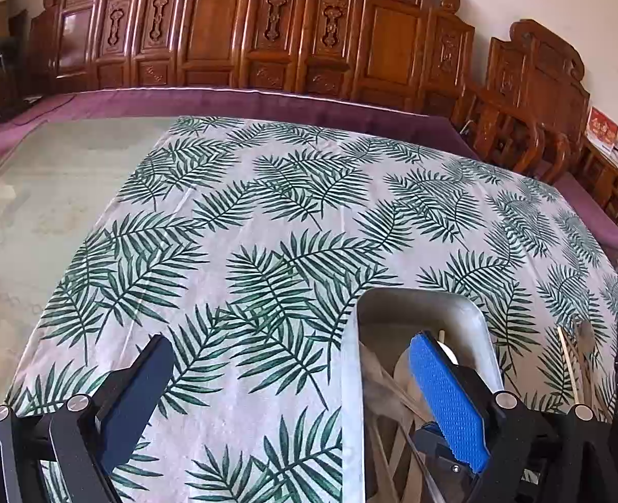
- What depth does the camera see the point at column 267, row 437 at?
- ~200 mm
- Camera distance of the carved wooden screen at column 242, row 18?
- ~940 mm
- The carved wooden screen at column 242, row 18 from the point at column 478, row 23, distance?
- ~988 mm
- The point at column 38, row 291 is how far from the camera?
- ~239 mm
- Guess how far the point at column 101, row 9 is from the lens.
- ~836 mm
